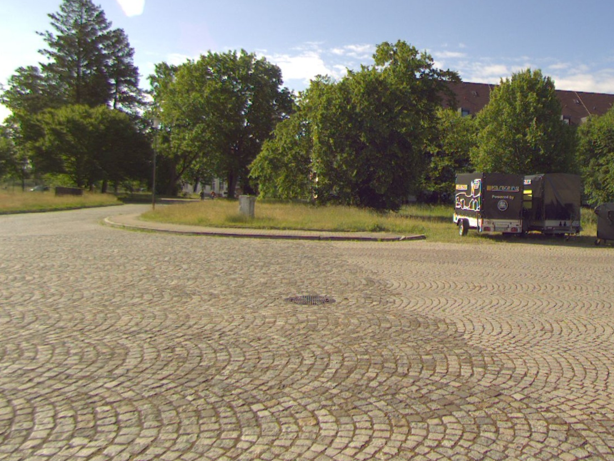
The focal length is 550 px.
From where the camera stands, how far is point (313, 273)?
32.7 ft

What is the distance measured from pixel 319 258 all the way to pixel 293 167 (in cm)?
3212

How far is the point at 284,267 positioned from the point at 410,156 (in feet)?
93.9

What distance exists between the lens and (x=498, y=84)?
46.1m

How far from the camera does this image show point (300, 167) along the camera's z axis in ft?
130

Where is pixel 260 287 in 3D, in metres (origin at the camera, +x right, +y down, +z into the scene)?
(-0.67, 0.82, 8.63)

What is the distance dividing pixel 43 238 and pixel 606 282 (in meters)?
13.7

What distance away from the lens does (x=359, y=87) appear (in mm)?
37003

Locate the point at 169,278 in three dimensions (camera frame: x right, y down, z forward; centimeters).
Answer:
(-218, 73, 935)

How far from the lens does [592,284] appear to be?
9136 millimetres

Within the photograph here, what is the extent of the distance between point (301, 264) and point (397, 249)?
3.98 meters

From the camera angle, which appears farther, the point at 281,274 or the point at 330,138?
the point at 330,138

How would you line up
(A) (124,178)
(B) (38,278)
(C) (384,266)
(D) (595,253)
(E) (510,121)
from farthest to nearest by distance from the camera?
1. (A) (124,178)
2. (E) (510,121)
3. (D) (595,253)
4. (C) (384,266)
5. (B) (38,278)

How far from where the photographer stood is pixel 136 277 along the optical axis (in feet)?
31.0

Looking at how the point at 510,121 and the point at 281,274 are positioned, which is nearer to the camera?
the point at 281,274

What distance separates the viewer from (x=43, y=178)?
75211 millimetres

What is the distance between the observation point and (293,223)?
21.2 metres

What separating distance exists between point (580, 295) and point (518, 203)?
36.3ft

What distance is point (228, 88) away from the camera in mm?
63594

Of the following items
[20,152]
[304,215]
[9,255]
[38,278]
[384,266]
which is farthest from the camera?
[20,152]

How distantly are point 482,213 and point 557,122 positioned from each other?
29709mm

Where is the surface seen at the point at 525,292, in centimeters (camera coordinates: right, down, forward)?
(343, 96, 828)

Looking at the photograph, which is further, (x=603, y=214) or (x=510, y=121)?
(x=510, y=121)
